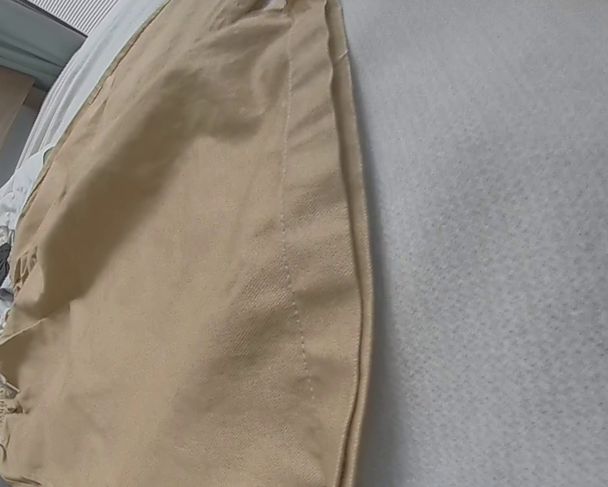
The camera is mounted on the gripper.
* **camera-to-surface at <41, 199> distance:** 32.3 centimeters
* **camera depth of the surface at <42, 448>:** 19.2 centimeters
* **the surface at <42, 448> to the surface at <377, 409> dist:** 27.7 centimeters
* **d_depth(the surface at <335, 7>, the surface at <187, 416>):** 2.9 centimeters
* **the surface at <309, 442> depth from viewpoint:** 8.2 centimeters
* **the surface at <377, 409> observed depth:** 7.3 centimeters
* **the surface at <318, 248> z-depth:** 9.5 centimeters
